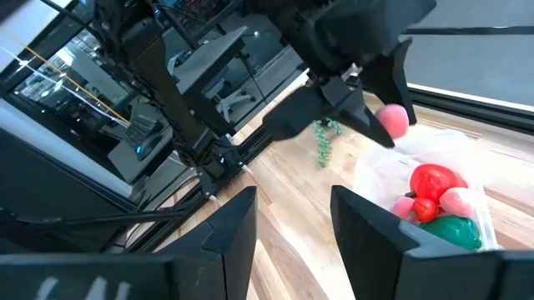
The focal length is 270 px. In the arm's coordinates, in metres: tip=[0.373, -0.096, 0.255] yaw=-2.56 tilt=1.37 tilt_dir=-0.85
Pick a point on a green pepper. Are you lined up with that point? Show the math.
Green pepper: at (455, 228)
Spot straight below the gripper: below the image
Offset right in the image ≈ 0.061 m
Offset up in the image ≈ 0.098 m
Image right, in the arm's axes = (cos(yaw), sin(yaw)) = (cos(-2.56), sin(-2.56)) = (-0.836, -0.549)
Image up, in the arm's axes = (-sin(yaw), cos(yaw)) = (0.549, -0.836)
Move = offset right × image right + offset up × image up = 0.061 × (-0.836, -0.549) + 0.098 × (0.549, -0.836) = (0.003, -0.115) m
New position = tip + move = (0.373, -0.096) + (0.003, -0.115) = (0.376, -0.211) m
Distance to move = √(0.003² + (-0.115)²) = 0.115 m
Lined up (within 0.02 m)? 0.115 ≥ 0.02, so no
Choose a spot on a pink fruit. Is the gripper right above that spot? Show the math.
Pink fruit: at (455, 199)
Spot straight below the gripper: below the image
Offset right in the image ≈ 0.075 m
Offset up in the image ≈ 0.118 m
Image right, in the arm's axes = (cos(yaw), sin(yaw)) = (cos(-2.56), sin(-2.56)) = (-0.836, -0.549)
Image up, in the arm's axes = (-sin(yaw), cos(yaw)) = (0.549, -0.836)
Move = offset right × image right + offset up × image up = 0.075 × (-0.836, -0.549) + 0.118 × (0.549, -0.836) = (0.002, -0.140) m
New position = tip + move = (0.373, -0.096) + (0.002, -0.140) = (0.375, -0.236) m
Distance to move = √(0.002² + (-0.140)²) = 0.140 m
Lined up (within 0.02 m)? 0.140 ≥ 0.02, so no
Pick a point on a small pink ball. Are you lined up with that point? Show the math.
Small pink ball: at (392, 115)
Spot straight below the gripper: below the image
Offset right in the image ≈ 0.060 m
Offset up in the image ≈ 0.145 m
Image right, in the arm's axes = (cos(yaw), sin(yaw)) = (cos(-2.56), sin(-2.56)) = (-0.836, -0.549)
Image up, in the arm's axes = (-sin(yaw), cos(yaw)) = (0.549, -0.836)
Move = offset right × image right + offset up × image up = 0.060 × (-0.836, -0.549) + 0.145 × (0.549, -0.836) = (0.029, -0.154) m
New position = tip + move = (0.373, -0.096) + (0.029, -0.154) = (0.402, -0.250) m
Distance to move = √(0.029² + (-0.154)²) = 0.157 m
Lined up (within 0.02 m)? 0.157 ≥ 0.02, so no
